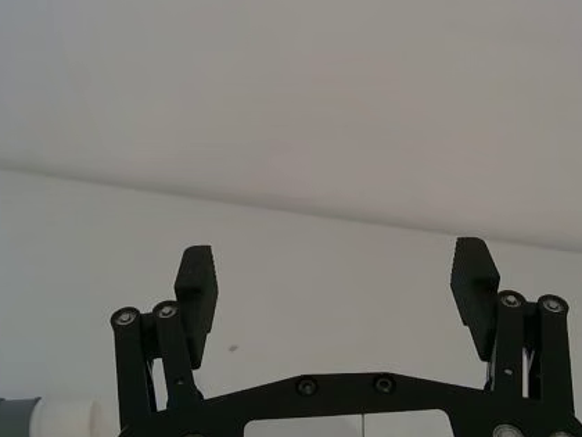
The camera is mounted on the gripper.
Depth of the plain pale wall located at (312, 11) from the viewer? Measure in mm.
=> 406 millimeters
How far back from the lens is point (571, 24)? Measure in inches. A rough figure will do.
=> 15 inches
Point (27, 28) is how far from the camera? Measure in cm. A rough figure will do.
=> 47 centimeters
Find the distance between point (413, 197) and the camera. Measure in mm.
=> 484 millimeters
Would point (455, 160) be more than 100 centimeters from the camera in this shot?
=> Nope
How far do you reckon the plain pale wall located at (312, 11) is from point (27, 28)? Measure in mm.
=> 251 millimeters
